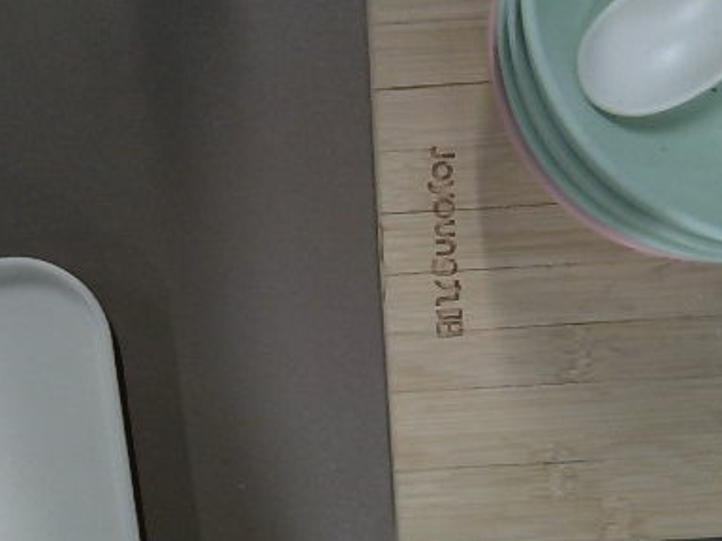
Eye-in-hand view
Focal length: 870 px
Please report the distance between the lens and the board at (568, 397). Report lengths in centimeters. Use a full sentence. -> The z-distance from the camera to the board at (568, 397) is 32.7 cm.
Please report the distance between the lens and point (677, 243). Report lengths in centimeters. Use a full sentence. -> The z-distance from the camera to point (677, 243) is 23.3 cm.
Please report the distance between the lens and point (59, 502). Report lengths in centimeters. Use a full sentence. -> The z-distance from the camera to point (59, 502) is 34.0 cm.
